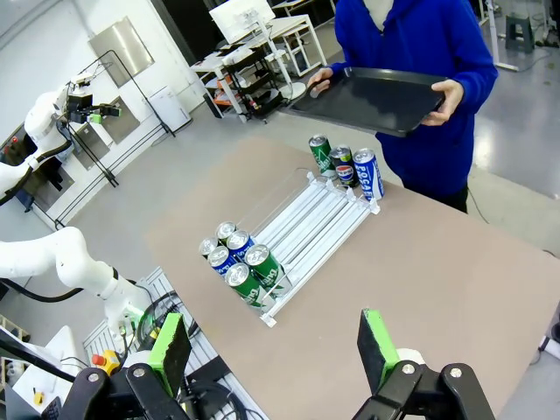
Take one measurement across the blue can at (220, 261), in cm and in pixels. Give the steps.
Physical span ≈ 4.6 cm
Opposite edges: (214, 268), (229, 252)
Span in the image = √((229 - 214)² + (268 - 252)²) = 22 px
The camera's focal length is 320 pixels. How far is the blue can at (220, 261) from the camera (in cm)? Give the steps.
Depth = focal length × physical span / span in the image = 320 × 4.6 / 22 = 66.9 cm
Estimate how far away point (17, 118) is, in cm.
291.2
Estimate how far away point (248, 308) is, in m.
0.718
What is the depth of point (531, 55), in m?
2.333
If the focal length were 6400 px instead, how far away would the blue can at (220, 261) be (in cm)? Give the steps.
Depth = focal length × physical span / span in the image = 6400 × 4.6 / 22 = 1338.2 cm
